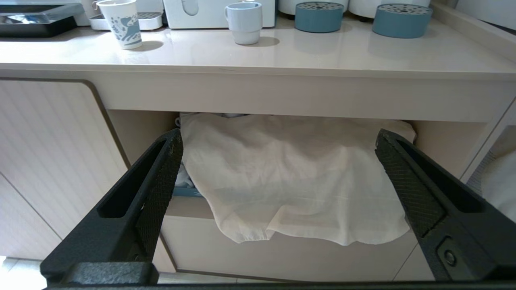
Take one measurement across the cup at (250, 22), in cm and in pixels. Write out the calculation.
True size ≈ 7.0 cm
Edges: (229, 24), (262, 21)
Size in the image = √((262 - 229)² + (24 - 21)²) = 33 px
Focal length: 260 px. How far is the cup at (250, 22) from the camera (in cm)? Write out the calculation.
Distance = focal length · true size / size in the image = 260 · 7.0 / 33 = 55.2 cm
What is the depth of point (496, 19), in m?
0.616
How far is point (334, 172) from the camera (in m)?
0.738
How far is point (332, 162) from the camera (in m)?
0.734
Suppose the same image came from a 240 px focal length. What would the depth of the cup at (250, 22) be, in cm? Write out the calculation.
Distance = focal length · true size / size in the image = 240 · 7.0 / 33 = 50.9 cm
